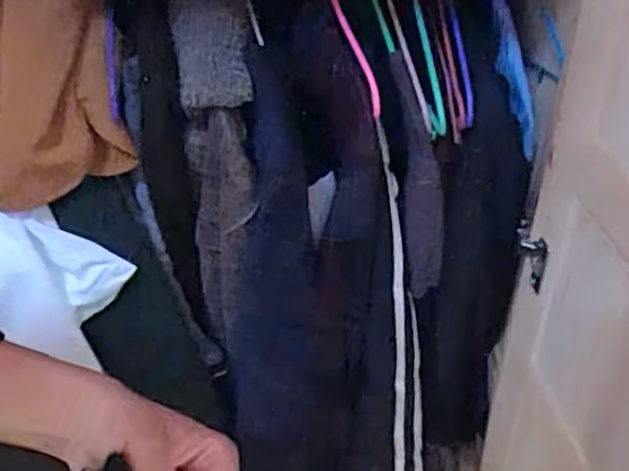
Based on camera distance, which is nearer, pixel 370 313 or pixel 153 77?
pixel 153 77

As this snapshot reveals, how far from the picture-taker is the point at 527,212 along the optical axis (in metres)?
0.659

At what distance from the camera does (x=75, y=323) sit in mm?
673

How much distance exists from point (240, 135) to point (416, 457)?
0.469m

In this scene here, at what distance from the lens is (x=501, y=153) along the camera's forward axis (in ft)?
2.110

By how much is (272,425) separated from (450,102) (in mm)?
452

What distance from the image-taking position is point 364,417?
0.817 meters

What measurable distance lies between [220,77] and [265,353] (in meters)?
0.330

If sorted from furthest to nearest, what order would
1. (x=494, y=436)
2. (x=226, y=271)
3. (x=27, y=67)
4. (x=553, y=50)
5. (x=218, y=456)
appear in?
1. (x=494, y=436)
2. (x=226, y=271)
3. (x=553, y=50)
4. (x=27, y=67)
5. (x=218, y=456)

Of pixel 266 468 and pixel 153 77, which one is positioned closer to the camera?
pixel 153 77

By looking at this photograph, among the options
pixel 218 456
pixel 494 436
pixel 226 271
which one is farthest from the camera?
pixel 494 436

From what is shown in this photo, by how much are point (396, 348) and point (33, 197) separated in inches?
15.13

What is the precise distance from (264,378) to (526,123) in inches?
16.02

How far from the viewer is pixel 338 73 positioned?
1.989 feet

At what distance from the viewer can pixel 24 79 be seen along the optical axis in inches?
23.82

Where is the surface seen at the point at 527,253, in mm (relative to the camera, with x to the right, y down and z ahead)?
(203, 17, 640)

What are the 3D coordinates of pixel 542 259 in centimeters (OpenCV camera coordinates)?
(21.3, 2.3, 62.4)

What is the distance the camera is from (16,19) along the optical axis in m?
0.601

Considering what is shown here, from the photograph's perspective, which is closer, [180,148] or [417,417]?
[180,148]

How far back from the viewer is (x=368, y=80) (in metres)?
0.566

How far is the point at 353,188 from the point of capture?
2.214 ft

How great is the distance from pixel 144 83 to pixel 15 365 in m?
0.296

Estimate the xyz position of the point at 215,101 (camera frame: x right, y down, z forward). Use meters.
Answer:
(-0.080, -0.112, 0.588)
